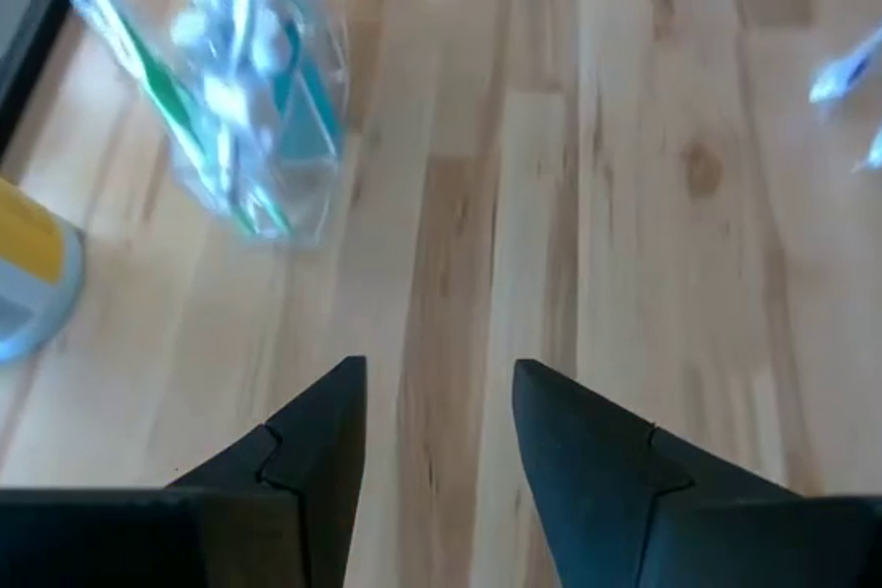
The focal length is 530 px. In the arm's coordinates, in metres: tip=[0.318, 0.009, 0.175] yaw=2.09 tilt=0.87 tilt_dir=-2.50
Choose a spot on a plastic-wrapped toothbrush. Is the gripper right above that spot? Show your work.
Plastic-wrapped toothbrush: pixel (841, 72)
Where the gripper would land: (466, 506)
Gap right in the image ≈ 0.219 m
Gap up in the image ≈ 0.208 m
Image right, in the arm's axes = (cos(yaw), sin(yaw)) = (cos(2.09), sin(2.09)) = (-0.496, 0.868)
Image up, in the arm's axes = (-sin(yaw), cos(yaw)) = (-0.868, -0.496)
Move = gap right × image right + gap up × image up = 0.219 × (-0.496, 0.868) + 0.208 × (-0.868, -0.496) = (-0.289, 0.087) m
Target = tip + move = (0.318, 0.009) + (-0.289, 0.087) = (0.029, 0.096) m
Distance to move = √((-0.289)² + 0.087²) = 0.302 m
Lined up (within 0.02 m)? 0.302 ≥ 0.02, so no
